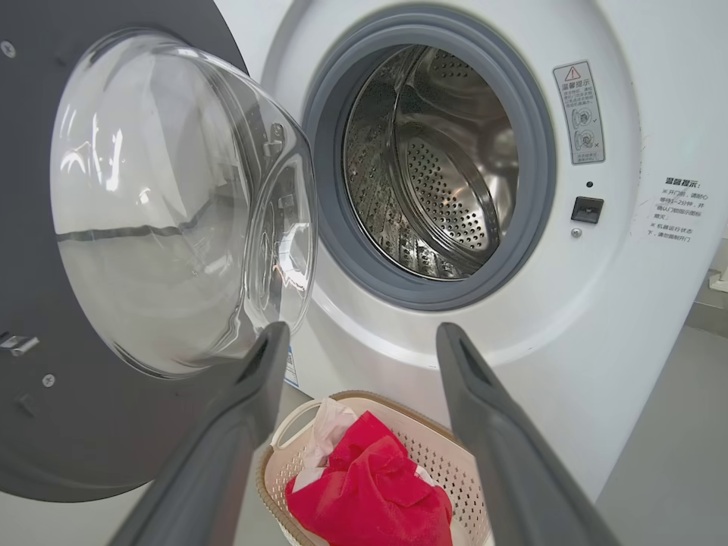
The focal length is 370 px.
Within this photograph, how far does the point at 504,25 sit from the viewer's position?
0.33 metres

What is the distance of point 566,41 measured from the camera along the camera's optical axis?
1.017 ft

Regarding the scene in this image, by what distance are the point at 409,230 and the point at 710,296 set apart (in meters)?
0.81

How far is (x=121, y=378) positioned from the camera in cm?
25.5

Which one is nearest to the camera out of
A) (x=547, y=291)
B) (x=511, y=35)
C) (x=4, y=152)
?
(x=4, y=152)

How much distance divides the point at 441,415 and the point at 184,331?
38.5cm

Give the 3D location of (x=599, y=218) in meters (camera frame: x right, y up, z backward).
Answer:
(0.217, 0.051, -0.348)

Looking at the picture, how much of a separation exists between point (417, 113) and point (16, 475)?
2.559ft

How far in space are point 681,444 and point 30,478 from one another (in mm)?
917

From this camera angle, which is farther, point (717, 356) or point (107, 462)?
point (717, 356)

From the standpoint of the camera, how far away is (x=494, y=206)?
0.76 meters

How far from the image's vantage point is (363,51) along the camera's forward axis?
41.9cm

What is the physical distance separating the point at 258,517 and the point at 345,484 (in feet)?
0.69

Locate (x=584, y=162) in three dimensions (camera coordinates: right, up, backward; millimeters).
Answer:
(199, 100, -341)

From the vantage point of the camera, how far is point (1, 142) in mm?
173

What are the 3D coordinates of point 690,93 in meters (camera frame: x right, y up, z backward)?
(0.236, 0.130, -0.266)

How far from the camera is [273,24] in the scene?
0.46m

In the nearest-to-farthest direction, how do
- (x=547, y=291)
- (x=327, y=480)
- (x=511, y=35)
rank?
(x=511, y=35)
(x=547, y=291)
(x=327, y=480)

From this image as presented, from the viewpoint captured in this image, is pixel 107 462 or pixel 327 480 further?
pixel 327 480

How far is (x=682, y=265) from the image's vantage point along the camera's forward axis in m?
0.31

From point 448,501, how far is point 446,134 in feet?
2.12

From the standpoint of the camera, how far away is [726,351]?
0.89 metres

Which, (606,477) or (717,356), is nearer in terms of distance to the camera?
(606,477)
